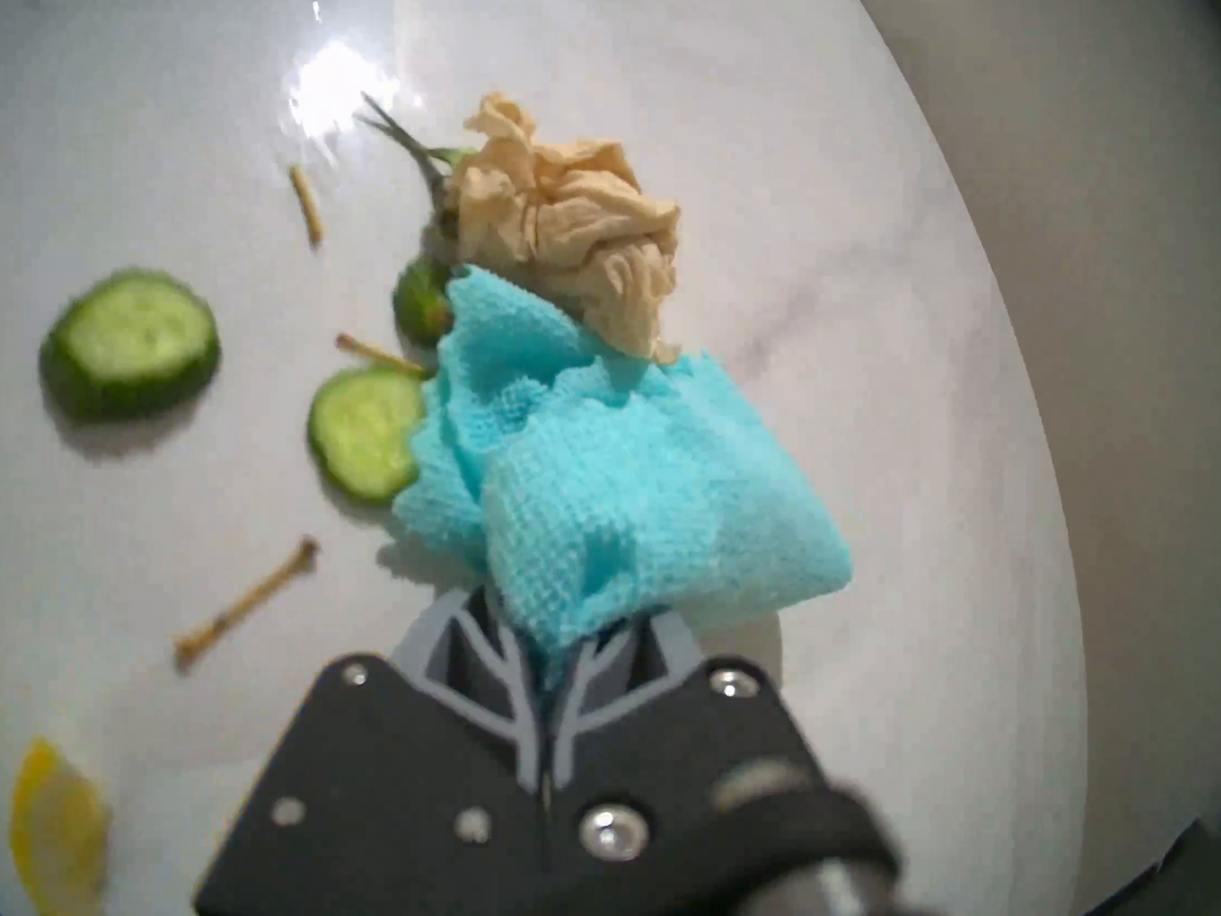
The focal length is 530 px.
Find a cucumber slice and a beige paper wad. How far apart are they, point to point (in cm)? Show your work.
Cucumber slice: at (364, 432), depth ~ 10.1 cm
Beige paper wad: at (573, 213), depth ~ 11.1 cm
Offset in the image plane ~ 6.1 cm
Depth offset = 11.1 - 10.1 = 1.0 cm
Straight-line distance = sqrt(offset in the image plane**2 + depth offset**2) = sqrt(6.1**2 + 1.0**2) = 6.2 cm
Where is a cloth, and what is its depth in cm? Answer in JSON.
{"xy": [617, 491], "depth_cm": 9.0}
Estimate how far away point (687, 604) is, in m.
0.092
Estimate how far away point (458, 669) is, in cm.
8.3
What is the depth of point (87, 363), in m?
0.075
